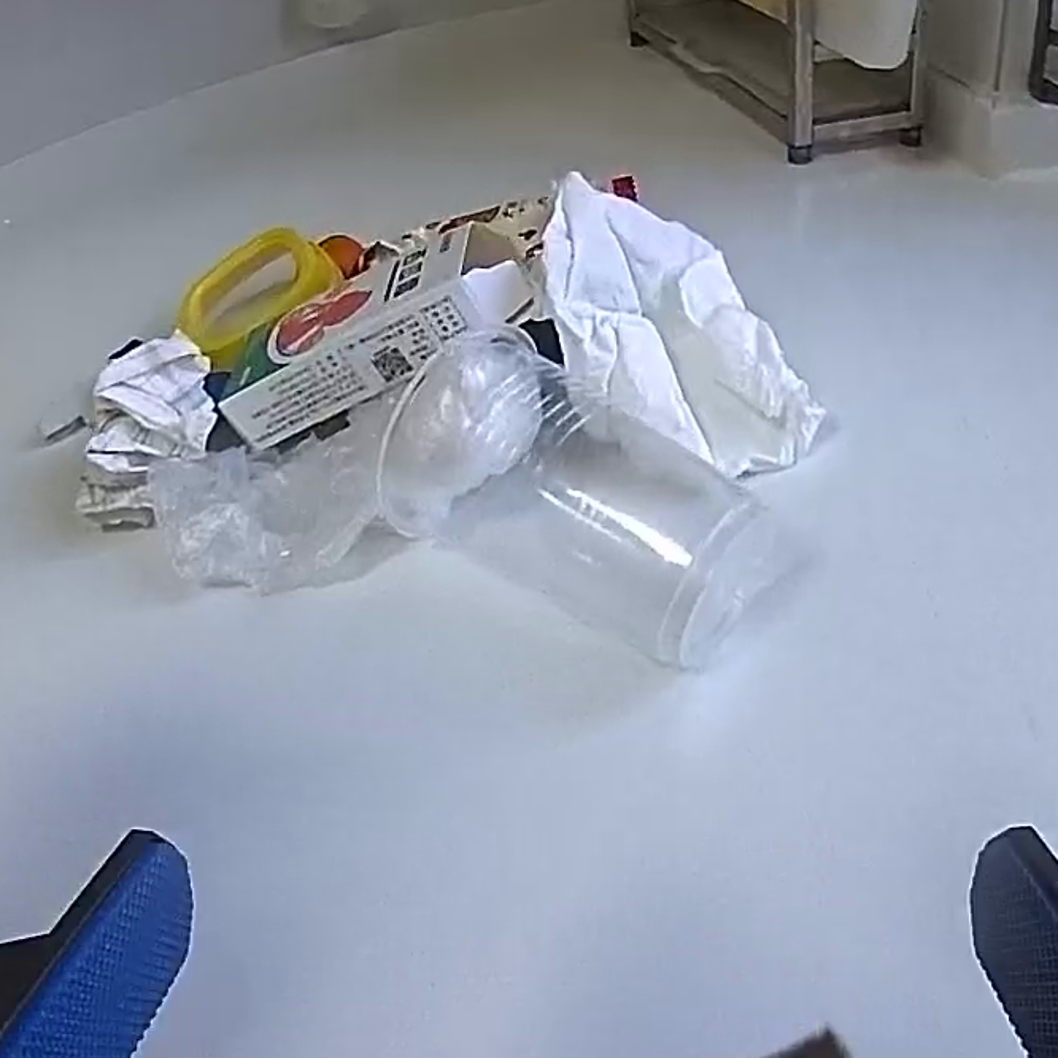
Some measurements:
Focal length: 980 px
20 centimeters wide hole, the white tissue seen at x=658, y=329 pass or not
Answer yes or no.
Yes
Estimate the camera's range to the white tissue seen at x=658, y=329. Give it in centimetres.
31.3
